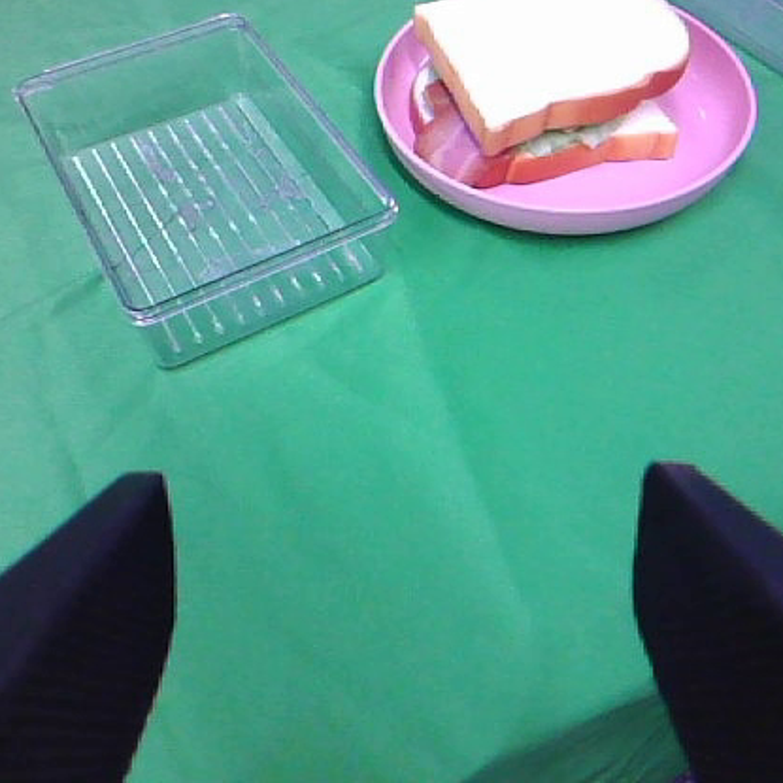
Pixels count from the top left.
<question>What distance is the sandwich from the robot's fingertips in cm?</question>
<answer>40.5 centimetres.</answer>
